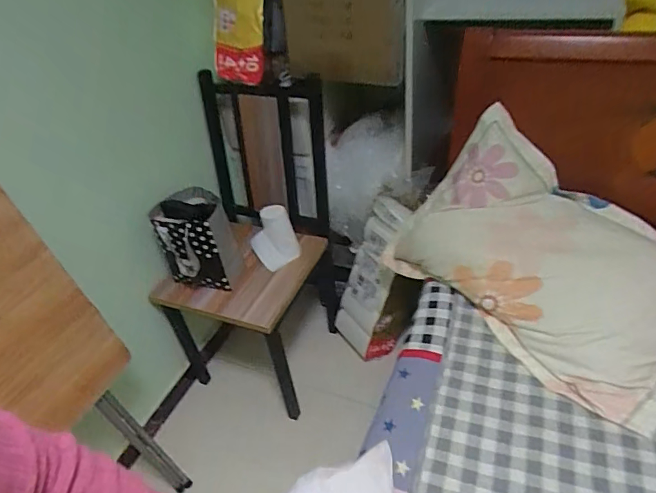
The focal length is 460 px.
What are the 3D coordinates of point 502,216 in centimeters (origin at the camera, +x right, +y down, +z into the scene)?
(39.9, -6.8, 106.0)

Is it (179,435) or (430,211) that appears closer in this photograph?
(430,211)

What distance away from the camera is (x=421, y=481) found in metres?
0.764

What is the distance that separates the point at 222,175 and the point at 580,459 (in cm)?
129.0

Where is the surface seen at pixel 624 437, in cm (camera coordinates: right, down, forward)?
(50.6, 32.7, 79.4)

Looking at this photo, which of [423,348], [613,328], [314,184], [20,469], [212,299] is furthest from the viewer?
[314,184]

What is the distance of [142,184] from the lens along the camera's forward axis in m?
1.402

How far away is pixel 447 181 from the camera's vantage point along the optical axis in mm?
1175

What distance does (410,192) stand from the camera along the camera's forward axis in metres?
1.404

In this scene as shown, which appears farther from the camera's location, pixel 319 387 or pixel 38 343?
pixel 319 387

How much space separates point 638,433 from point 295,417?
102.3 centimetres

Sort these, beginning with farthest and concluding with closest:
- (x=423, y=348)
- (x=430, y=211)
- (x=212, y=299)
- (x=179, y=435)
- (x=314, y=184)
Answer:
(x=179, y=435) > (x=314, y=184) > (x=212, y=299) > (x=430, y=211) > (x=423, y=348)

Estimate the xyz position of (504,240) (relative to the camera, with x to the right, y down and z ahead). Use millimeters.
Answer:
(389, -13, 1020)

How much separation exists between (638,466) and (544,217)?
0.504m

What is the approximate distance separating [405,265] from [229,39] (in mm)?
824

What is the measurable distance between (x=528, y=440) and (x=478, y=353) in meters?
0.192

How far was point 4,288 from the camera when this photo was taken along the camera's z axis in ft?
2.950

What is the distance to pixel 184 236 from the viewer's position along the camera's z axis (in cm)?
120.4

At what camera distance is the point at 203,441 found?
171.7cm

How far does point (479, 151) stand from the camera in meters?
1.080

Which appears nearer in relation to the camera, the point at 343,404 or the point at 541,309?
the point at 541,309

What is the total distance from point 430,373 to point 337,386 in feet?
2.528

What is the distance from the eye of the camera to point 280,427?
162.8 centimetres
